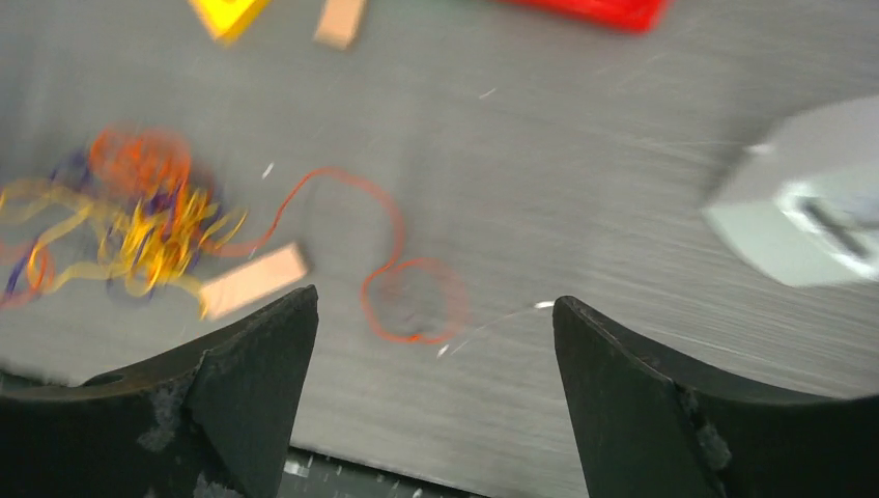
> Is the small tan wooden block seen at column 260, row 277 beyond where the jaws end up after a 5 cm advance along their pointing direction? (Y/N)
Y.
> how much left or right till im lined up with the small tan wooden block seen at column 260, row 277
It's 12.8 cm to the left.
